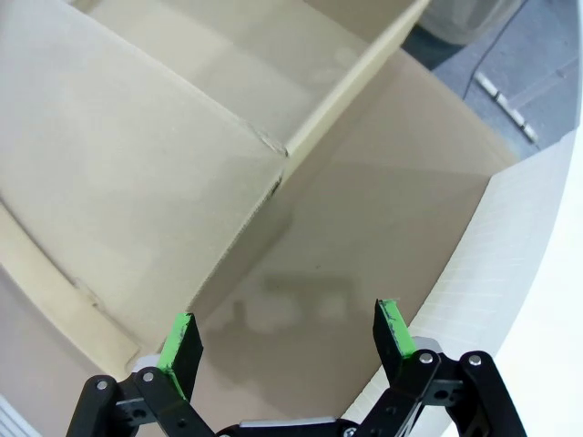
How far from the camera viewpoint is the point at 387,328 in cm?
11.6

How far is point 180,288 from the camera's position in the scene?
224mm

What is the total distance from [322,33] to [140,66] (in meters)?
0.220

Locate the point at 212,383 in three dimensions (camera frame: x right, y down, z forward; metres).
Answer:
(-0.070, 0.141, 0.264)

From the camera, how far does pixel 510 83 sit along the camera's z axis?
1.344m

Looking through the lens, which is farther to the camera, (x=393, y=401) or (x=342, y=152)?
(x=342, y=152)

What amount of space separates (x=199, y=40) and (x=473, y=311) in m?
0.354

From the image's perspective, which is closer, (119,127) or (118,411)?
(118,411)

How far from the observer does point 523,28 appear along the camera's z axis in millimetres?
1428

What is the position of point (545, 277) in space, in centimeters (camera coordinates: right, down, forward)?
(16.3, 3.4, 16.6)

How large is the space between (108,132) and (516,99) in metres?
1.791

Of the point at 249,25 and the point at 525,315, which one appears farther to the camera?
the point at 249,25

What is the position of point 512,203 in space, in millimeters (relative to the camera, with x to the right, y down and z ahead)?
(197, -19, 249)

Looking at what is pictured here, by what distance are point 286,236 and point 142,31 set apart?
270 mm

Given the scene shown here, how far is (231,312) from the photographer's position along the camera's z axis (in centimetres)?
27.4

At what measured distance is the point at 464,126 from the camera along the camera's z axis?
1.076 feet

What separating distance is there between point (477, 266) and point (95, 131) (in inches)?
12.38

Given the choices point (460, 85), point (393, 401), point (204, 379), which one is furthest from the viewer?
point (460, 85)

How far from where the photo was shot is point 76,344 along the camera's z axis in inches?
8.60

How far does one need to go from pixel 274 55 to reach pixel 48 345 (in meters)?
0.369

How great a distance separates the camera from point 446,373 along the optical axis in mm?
91

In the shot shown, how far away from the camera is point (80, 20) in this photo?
168 millimetres

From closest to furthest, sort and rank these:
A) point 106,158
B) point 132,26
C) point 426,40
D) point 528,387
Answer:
point 528,387 < point 106,158 < point 132,26 < point 426,40
